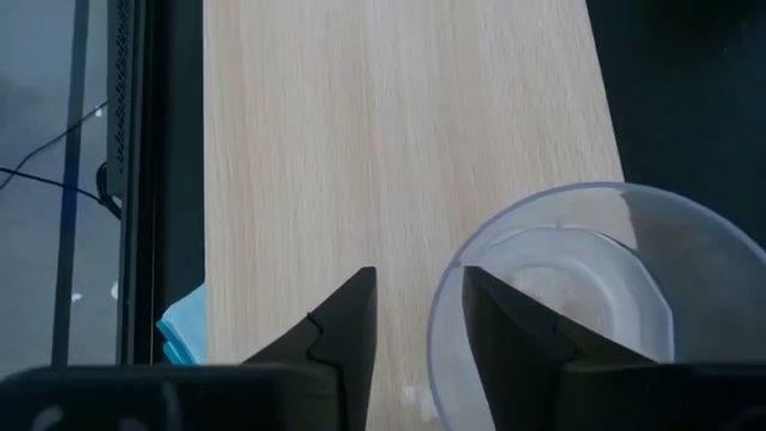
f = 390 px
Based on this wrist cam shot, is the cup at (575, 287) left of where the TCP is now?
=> no
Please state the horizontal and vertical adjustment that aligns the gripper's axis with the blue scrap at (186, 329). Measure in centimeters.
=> left 17.6 cm, down 13.9 cm
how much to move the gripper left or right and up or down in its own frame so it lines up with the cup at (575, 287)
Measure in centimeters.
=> right 6.6 cm, down 2.4 cm
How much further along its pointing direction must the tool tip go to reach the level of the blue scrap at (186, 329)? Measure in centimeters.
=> 17.1 cm
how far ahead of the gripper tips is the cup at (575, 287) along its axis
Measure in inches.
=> 1.6 in
